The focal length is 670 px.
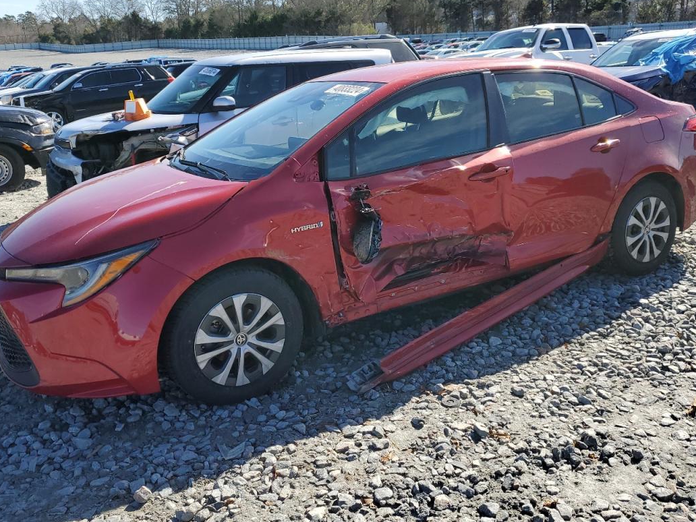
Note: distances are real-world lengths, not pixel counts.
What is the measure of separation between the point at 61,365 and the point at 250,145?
181 centimetres

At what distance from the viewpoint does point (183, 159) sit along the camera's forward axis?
15.0ft

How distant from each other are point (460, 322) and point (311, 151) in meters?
1.49

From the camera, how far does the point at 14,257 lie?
11.8 ft

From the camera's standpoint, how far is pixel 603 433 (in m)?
3.33

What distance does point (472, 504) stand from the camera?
290cm

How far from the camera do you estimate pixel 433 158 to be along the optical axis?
164 inches

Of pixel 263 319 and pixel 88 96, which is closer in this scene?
pixel 263 319

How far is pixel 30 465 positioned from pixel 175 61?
31.7m

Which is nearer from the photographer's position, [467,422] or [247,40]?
[467,422]

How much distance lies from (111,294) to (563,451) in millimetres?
2334

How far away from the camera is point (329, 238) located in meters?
3.82

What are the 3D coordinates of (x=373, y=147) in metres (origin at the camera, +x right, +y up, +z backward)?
(0.15, 0.69, -4.01)

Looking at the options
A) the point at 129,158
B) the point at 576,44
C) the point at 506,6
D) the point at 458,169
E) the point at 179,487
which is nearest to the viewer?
the point at 179,487

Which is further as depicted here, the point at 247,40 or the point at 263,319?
the point at 247,40

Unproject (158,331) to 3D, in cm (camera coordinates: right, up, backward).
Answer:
(-96, -36, -344)

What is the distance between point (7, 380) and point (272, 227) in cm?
200

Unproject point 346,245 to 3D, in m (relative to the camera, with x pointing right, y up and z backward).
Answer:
(-0.01, 0.09, -3.87)

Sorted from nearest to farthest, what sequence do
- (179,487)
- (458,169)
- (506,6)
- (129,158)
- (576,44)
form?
(179,487) < (458,169) < (129,158) < (576,44) < (506,6)

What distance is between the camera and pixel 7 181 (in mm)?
10562

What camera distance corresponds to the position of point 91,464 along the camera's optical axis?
3372mm

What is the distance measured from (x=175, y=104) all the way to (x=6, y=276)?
16.2 feet

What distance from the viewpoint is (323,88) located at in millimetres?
4654
